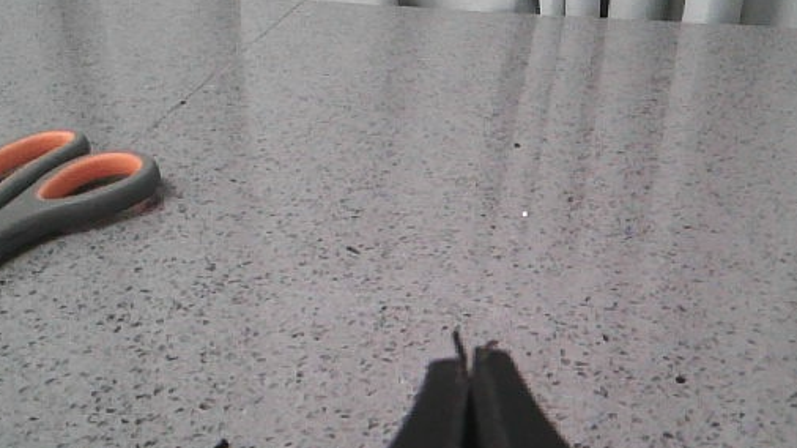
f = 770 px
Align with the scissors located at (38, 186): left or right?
left

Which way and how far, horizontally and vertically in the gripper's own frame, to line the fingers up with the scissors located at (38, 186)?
16.5 cm to the left, 2.8 cm down

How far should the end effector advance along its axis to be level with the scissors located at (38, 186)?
18.6 cm

